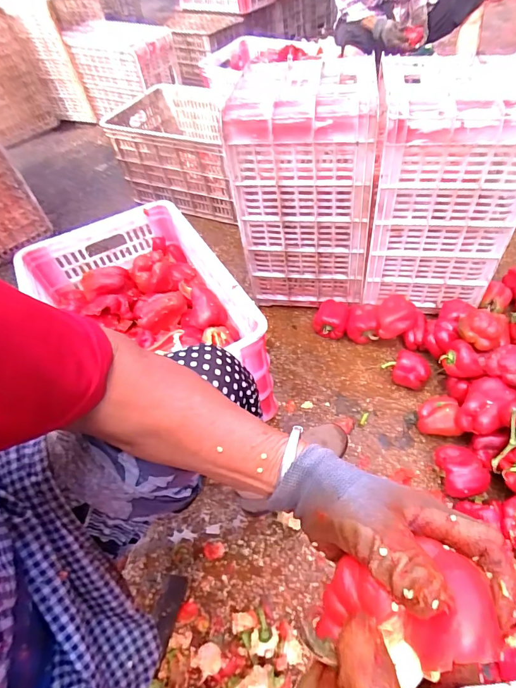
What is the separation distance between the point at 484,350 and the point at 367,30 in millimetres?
1603

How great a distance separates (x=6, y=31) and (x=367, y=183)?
2.252 m

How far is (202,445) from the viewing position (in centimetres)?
29.7

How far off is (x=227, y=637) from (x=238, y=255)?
3.322ft

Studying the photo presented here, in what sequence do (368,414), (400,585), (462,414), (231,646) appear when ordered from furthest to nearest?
1. (368,414)
2. (462,414)
3. (231,646)
4. (400,585)

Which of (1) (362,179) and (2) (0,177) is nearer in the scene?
(1) (362,179)

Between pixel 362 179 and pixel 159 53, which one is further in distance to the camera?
pixel 159 53

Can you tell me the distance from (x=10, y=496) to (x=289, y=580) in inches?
19.61

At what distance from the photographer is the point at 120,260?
0.944 metres

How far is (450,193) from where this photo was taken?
2.330ft

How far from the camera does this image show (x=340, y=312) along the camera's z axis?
960mm

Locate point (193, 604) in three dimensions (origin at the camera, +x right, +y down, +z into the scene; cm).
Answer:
(-10.7, 44.6, 66.8)

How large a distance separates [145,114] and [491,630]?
6.032ft

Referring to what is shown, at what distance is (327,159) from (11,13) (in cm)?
218.0

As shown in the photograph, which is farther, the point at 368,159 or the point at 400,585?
the point at 368,159

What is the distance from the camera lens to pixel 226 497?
0.767m

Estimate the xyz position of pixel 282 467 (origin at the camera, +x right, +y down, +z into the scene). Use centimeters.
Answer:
(1.9, 9.1, 28.0)

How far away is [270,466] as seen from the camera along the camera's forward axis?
282 mm

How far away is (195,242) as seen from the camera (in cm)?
85.2

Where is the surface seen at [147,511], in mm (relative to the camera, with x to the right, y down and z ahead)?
(-110, 170, 401)

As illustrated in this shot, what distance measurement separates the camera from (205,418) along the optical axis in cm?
30.1

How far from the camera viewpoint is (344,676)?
18.7cm

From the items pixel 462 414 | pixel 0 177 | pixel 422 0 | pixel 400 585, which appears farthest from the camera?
pixel 422 0
